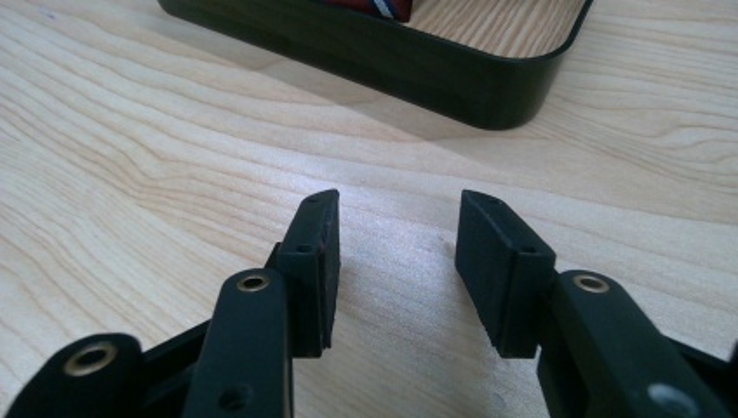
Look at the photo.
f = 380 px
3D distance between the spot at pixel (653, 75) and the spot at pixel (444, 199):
10 cm
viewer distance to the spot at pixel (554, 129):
13 cm
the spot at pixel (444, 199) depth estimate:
12 cm
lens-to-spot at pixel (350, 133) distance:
14 cm
